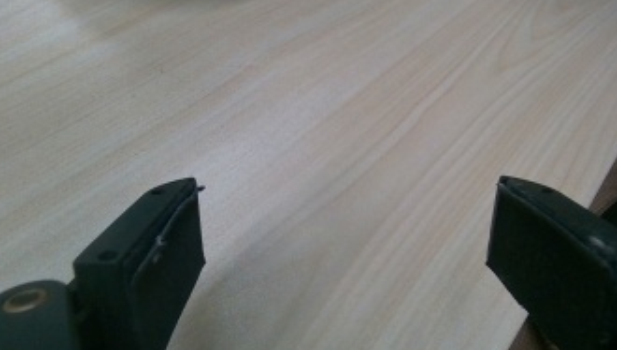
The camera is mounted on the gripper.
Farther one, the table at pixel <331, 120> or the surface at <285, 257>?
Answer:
table at pixel <331, 120>
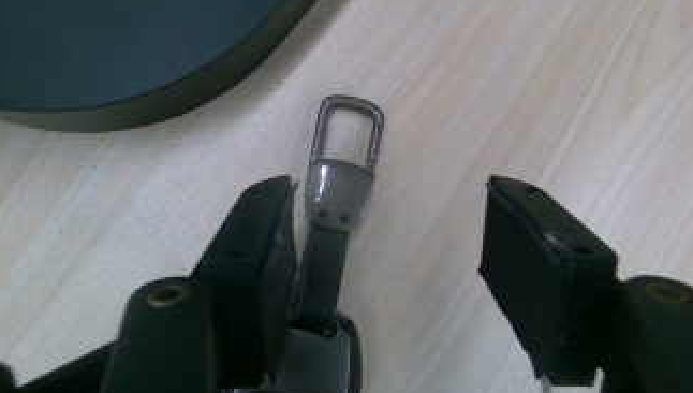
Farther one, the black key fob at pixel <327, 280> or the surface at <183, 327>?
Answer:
black key fob at pixel <327, 280>
